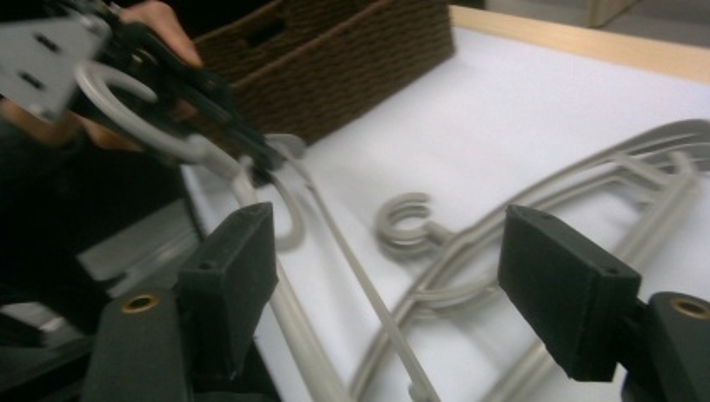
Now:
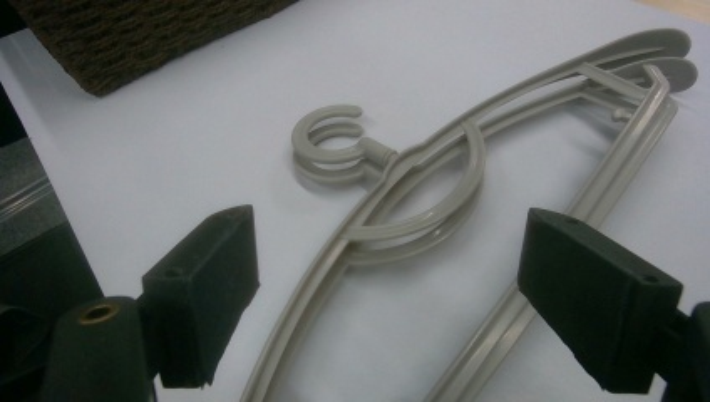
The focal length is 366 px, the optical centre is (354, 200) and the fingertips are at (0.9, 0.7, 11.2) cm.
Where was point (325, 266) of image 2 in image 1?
[396, 319]
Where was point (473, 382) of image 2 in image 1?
out of view
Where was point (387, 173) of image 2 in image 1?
[444, 248]
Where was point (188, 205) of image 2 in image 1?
[302, 270]
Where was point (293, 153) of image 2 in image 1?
[377, 231]
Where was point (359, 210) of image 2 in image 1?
[423, 276]
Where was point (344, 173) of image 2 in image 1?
[413, 247]
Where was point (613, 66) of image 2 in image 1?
[646, 151]
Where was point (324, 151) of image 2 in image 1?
[399, 231]
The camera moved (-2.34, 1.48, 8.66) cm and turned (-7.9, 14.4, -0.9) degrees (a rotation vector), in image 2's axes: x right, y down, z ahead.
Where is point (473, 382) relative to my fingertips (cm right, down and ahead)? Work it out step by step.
Match in image 1: out of view, so can't triangulate
Depth by eye ≈ 15.8 cm
Right of the camera = (x - centre x) · depth / focal length = (473 - 354) · 15.8 / 366 = 5.1 cm
Down from the camera = (y - centre y) · depth / focal length = (382 - 200) · 15.8 / 366 = 7.9 cm
From the fingertips = (right, down, depth) - fingertips = (5.1, 7.9, 15.8) - (0.9, 0.7, 11.2) = (4.2, 7.2, 4.6) cm
If I closed now, would that point be between the fingertips? no
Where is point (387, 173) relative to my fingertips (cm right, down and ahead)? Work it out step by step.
Match in image 1: (444, 248)
Lens distortion: small
Without the rotation = (444, 248) rotated by (7.9, -14.4, 0.9) degrees = (349, 197)
Shift in x = 349 - 387 = -38 px
Pixels from centre = 349 - 354 = -5 px
Depth = (focal length · move right - pixels from centre · move ahead) / shift = (366 · (-2.34) - (-5) · 8.66) / (-38) = (-856.44 - (-43.3)) / (-38) = -813.14 / (-38) = 21.4 cm
Right of the camera = (x - centre x) · depth / focal length = (387 - 354) · 21.4 / 366 = 1.9 cm
Down from the camera = (y - centre y) · depth / focal length = (173 - 200) · 21.4 / 366 = -1.6 cm
From the fingertips = (right, down, depth) - fingertips = (1.9, -1.6, 21.4) - (0.9, 0.7, 11.2) = (1.0, -2.3, 10.2) cm
If I closed now, would that point be between the fingertips? no
